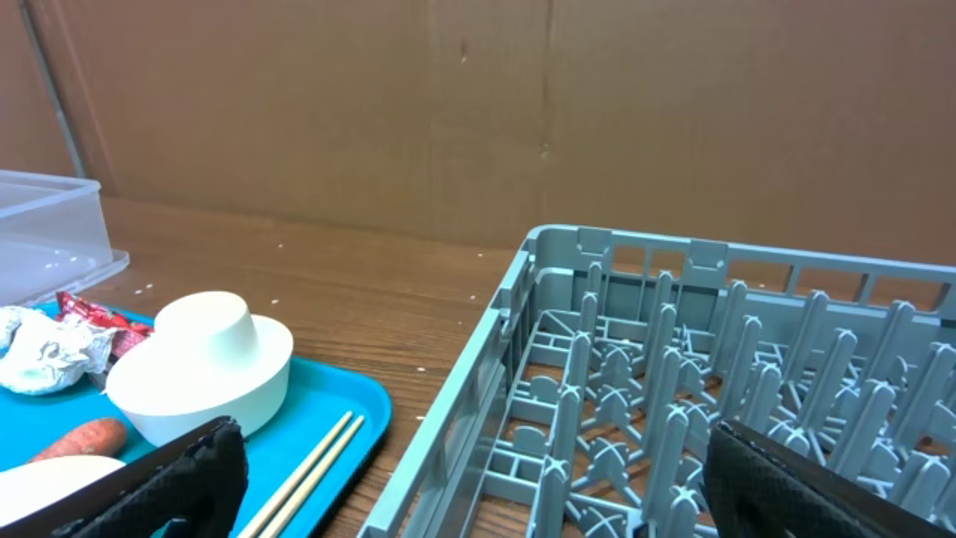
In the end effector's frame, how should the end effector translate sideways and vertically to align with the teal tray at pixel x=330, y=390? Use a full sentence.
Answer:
The alignment correction needed for the teal tray at pixel x=330, y=390 in the gripper's frame is 116 mm left and 179 mm down.
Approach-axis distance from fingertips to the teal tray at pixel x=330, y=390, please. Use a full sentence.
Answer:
Only counting the approach direction, the teal tray is forward of the fingertip plane by 238 mm.
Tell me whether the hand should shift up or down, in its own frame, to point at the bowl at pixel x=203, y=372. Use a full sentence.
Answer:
In the end effector's frame, the vertical direction toward the bowl at pixel x=203, y=372 is down.
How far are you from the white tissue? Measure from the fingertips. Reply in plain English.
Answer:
Straight-line range from the fingertips to the white tissue: 421 mm.
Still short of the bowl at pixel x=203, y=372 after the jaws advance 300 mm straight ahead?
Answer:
No.
